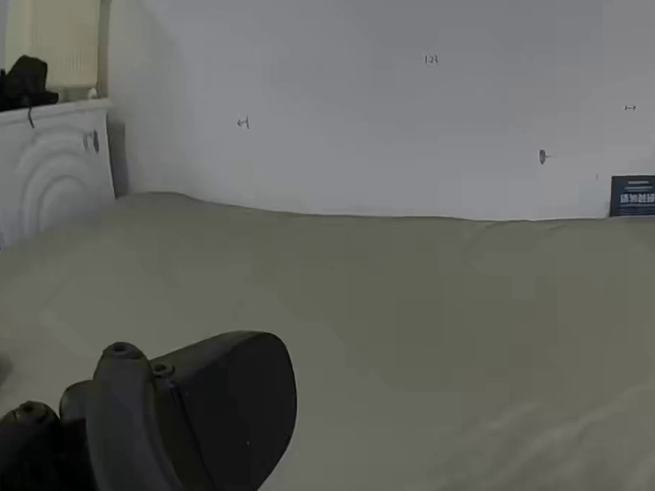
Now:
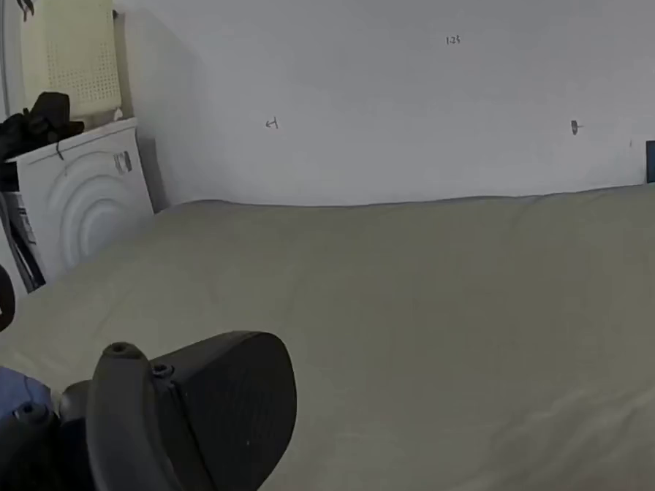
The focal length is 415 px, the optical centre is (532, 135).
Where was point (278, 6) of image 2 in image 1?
[264, 6]
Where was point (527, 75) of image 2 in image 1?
[500, 101]
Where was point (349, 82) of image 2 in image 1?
[324, 90]
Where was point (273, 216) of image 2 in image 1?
[233, 215]
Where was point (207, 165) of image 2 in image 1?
[173, 157]
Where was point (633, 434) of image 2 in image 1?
[587, 448]
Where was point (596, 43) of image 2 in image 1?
[570, 76]
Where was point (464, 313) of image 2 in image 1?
[419, 323]
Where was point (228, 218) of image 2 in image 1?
[188, 211]
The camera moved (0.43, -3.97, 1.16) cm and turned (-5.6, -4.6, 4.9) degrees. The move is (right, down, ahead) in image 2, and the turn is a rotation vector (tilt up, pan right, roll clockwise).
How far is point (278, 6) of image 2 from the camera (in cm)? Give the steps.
Match in image 1: (264, 6)
Lens distortion: too large to triangulate
Estimated depth ≈ 110.9 cm
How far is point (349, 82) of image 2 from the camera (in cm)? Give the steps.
Match in image 1: (324, 90)
Lens distortion: too large to triangulate
Estimated depth ≈ 116.8 cm
